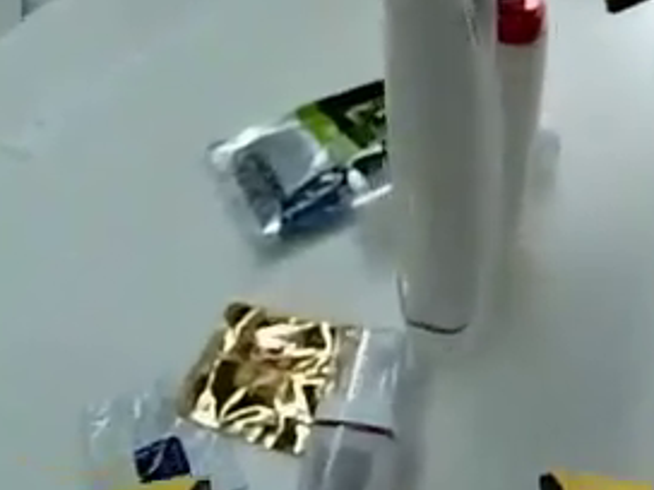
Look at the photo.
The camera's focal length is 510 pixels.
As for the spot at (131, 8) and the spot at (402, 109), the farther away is the spot at (131, 8).
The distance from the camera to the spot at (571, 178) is 10.3 inches.
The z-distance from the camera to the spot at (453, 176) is 4.8 inches.
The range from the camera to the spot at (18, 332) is 9.6 inches.
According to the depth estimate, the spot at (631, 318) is 7.6 inches from the camera.
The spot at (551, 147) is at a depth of 11.1 inches.
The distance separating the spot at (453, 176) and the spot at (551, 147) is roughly 7.7 inches.
